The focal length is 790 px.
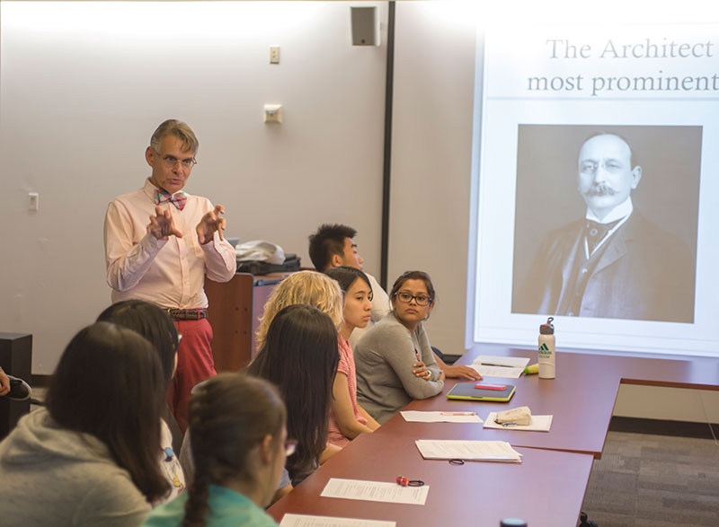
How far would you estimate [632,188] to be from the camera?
5113 millimetres

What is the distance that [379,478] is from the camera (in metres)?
1.99

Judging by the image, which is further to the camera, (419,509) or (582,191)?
(582,191)

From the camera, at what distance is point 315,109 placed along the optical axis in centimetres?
547

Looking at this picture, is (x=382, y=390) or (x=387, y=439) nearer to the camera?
(x=387, y=439)

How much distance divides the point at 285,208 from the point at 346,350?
296cm

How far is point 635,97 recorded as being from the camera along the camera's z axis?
5109 millimetres

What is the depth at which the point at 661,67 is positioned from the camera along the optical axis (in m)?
5.05

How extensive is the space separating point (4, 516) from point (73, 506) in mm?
132

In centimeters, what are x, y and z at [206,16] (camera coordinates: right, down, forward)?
(-107, -173, 552)

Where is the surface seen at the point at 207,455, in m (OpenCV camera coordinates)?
(-0.23, 0.29, 1.19)

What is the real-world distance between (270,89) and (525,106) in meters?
1.76

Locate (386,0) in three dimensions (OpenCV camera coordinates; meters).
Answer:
(0.19, -1.78, 5.33)

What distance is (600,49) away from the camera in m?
5.12

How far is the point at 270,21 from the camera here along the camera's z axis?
18.0 feet

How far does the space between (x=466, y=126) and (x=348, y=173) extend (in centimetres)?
87

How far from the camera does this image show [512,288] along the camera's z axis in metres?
5.30

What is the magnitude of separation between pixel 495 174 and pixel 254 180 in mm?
1670

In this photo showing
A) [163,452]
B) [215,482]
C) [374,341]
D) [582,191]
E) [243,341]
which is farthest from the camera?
[582,191]

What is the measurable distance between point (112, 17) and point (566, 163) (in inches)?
132

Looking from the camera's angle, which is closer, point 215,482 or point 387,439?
point 215,482

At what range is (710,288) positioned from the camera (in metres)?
5.02

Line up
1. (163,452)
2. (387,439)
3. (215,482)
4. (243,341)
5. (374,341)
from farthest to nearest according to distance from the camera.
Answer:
(243,341), (374,341), (387,439), (163,452), (215,482)
